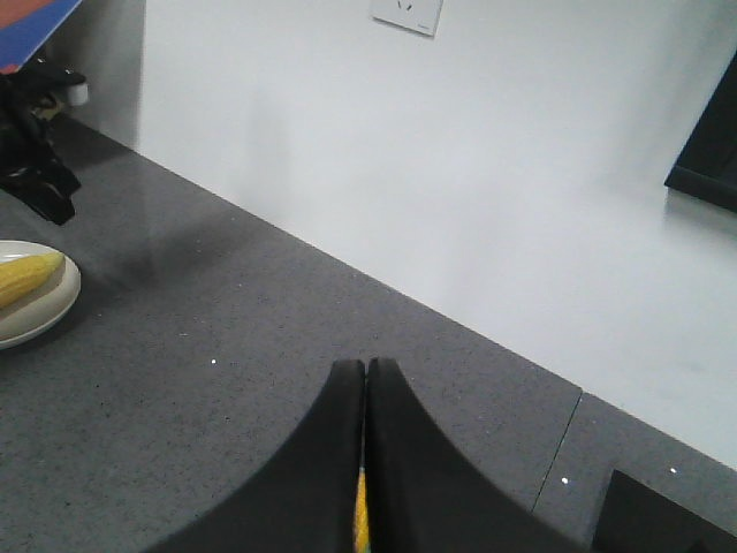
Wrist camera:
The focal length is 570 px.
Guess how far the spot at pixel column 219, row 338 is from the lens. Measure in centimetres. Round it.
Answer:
The camera is 69 centimetres from the spot at pixel column 219, row 338.
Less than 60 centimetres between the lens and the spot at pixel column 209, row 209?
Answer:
Nope
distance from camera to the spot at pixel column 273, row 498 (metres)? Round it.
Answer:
It's 0.07 metres away.
